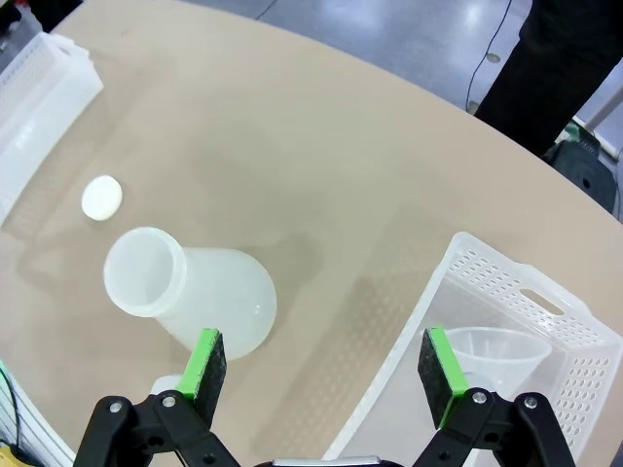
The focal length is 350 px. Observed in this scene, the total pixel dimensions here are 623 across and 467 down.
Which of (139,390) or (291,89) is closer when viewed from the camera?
(139,390)

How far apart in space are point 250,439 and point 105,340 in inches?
7.27

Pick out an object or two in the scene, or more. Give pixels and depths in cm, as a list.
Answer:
- tray (506,269): 25.9 cm
- funnel (496,354): 30.4 cm

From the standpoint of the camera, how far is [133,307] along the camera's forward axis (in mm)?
164

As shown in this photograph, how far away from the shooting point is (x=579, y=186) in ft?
2.696

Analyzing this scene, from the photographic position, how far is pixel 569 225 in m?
0.337

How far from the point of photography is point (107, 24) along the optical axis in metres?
0.477

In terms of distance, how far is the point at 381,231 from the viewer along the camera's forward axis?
34.4cm

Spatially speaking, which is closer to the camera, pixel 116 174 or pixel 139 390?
pixel 139 390

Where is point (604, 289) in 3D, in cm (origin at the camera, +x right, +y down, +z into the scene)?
(34.4, 6.0, 31.2)

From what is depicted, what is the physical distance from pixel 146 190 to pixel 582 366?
0.509m

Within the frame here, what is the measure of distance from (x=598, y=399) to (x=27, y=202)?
27.65 inches

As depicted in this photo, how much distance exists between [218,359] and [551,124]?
38.12 inches

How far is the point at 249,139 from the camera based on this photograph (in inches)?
15.01

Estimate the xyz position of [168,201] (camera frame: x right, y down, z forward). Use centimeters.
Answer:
(-15.8, -4.1, 36.4)

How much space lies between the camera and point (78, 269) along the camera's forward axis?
346 millimetres

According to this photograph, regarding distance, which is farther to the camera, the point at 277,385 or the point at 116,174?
the point at 116,174

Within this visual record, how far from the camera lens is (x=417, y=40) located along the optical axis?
150.2cm
